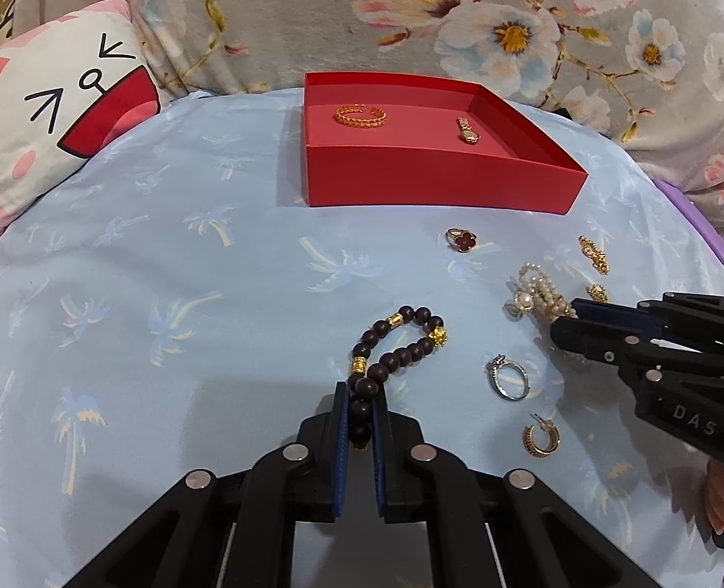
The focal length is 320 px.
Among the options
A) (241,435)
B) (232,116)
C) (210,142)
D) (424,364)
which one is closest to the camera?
(241,435)

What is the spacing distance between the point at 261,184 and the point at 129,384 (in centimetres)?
18.1

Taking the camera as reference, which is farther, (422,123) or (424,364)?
(422,123)

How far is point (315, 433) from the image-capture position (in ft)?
0.28

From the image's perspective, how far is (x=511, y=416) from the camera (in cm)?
12.4

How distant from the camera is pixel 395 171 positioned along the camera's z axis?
0.671 feet

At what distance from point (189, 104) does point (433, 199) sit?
40.2 centimetres

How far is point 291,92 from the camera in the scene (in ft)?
1.36

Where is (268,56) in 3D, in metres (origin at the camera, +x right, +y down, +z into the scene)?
(-0.151, -0.394, 0.400)

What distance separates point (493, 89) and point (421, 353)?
21.44 inches

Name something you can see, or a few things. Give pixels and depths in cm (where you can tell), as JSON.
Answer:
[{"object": "red stone", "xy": [459, 240], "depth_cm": 19.8}, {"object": "silver ring", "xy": [509, 378]}, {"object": "cartoon pillow", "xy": [58, 122]}, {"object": "gold bangle", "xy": [359, 115]}, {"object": "dark bead bracelet", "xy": [413, 352]}, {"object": "small gold watch", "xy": [468, 129], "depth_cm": 33.8}]

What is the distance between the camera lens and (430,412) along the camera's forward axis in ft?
0.41

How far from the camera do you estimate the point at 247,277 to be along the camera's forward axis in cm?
16.9

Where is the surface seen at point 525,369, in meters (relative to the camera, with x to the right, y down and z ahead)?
(0.082, 0.037, 0.141)

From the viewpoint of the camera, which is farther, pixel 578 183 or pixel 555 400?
pixel 578 183

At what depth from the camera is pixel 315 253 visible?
18.6 centimetres

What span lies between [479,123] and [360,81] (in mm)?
165

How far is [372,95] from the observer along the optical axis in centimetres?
35.9
